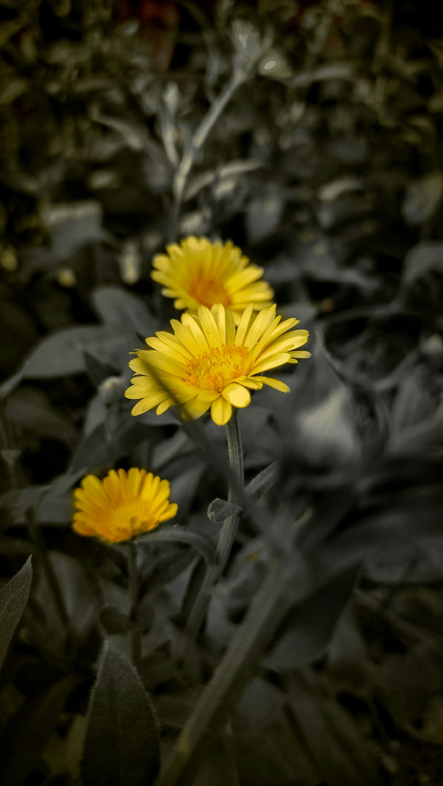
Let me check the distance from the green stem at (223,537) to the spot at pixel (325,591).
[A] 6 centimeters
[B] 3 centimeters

A

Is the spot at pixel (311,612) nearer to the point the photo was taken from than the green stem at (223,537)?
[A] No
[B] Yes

A

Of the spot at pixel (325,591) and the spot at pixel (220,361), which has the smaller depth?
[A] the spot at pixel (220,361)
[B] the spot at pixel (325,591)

A

